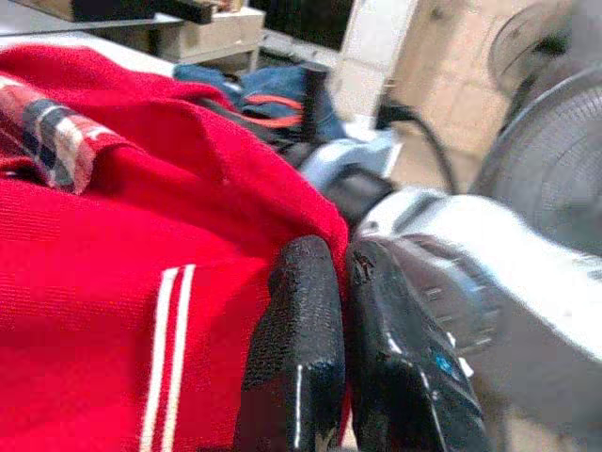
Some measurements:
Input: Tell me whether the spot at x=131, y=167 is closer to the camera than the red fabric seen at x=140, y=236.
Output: nope
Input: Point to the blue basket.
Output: blue basket not found
